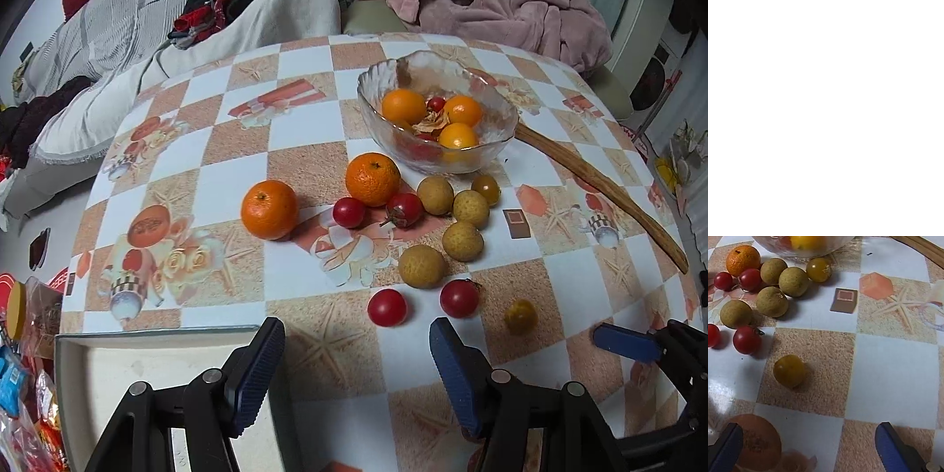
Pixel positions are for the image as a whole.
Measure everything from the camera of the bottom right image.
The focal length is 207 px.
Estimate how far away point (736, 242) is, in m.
0.224
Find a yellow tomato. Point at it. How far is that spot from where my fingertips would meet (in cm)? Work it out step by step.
Where the fingertips would meet: pixel (810, 428), depth ≈ 12.9 cm
Yellow tomato: pixel (789, 370), depth ≈ 13.6 cm
Ahead = object depth − fingertip depth = 13.6 − 12.9 = 0.7 cm
Right of the fingertips ≈ -1.4 cm
Down from the fingertips ≈ -3.8 cm
Straight-line distance = √(ahead² + right² + down²) = √(0.7² + (-1.4)² + (-3.8)²) = 4.1 cm
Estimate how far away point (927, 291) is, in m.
0.150
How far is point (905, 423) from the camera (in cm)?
12.6
